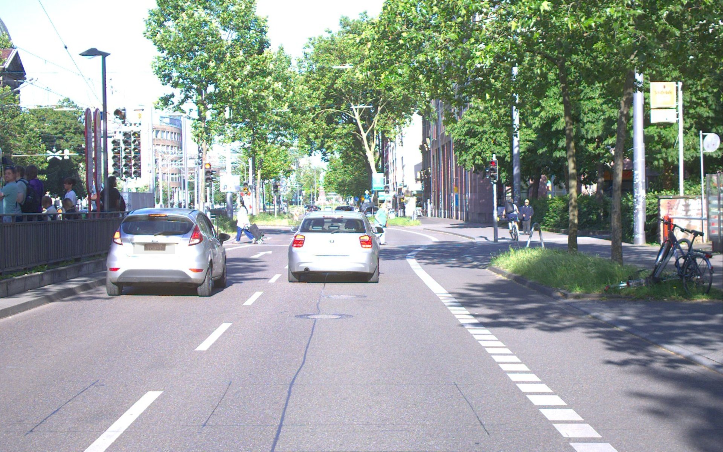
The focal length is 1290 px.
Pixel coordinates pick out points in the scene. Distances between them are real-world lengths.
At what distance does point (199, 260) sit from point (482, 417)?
447 inches

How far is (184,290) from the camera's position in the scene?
21037 mm

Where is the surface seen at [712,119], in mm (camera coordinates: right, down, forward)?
(13014, -3744, 47566)

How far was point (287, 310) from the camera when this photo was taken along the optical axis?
62.6 feet

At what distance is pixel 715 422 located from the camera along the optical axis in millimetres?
9337

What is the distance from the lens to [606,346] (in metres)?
14.5

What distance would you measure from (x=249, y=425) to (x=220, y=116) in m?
46.4

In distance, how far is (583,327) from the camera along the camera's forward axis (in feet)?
55.2

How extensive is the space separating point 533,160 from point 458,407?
6313 centimetres

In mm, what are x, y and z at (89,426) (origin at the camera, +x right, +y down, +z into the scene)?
(-1876, 1414, 8964)

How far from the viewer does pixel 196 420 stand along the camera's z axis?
9.40 m

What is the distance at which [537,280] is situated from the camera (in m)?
24.9

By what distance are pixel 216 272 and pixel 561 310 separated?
546 centimetres

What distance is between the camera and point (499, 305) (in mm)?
20216

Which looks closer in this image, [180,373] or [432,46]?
[180,373]

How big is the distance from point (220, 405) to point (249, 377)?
165 cm

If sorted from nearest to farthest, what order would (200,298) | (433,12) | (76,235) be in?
(200,298), (76,235), (433,12)

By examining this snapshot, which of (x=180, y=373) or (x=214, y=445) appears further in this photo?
(x=180, y=373)

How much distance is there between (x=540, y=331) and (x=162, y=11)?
4268 cm

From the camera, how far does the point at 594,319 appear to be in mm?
17968

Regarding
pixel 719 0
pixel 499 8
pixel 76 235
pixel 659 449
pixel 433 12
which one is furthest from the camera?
pixel 499 8

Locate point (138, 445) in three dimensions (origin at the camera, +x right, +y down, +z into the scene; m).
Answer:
(-1.43, 1.44, 8.37)

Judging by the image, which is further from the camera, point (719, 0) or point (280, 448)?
point (719, 0)
